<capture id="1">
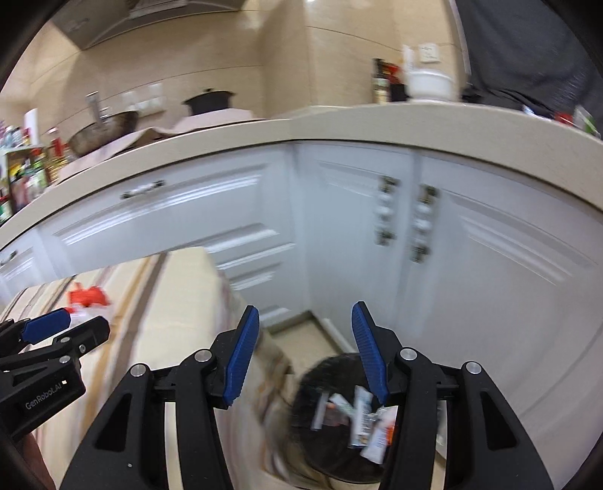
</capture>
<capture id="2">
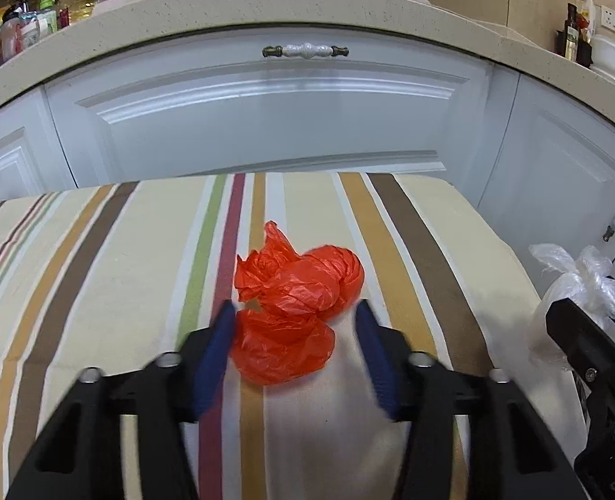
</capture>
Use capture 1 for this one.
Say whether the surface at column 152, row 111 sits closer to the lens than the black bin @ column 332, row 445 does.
no

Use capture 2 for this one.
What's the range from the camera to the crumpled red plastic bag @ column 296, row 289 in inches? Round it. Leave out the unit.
5

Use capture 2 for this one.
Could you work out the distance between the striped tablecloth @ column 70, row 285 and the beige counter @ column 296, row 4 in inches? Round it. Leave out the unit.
15

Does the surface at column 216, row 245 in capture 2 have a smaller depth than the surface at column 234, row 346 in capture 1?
no

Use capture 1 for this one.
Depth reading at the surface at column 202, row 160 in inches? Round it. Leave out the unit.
20

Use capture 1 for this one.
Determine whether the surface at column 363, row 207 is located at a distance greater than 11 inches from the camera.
yes

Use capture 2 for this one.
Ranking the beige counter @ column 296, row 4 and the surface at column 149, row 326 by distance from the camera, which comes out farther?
beige counter @ column 296, row 4

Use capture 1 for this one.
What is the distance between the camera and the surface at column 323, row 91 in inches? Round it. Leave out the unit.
24

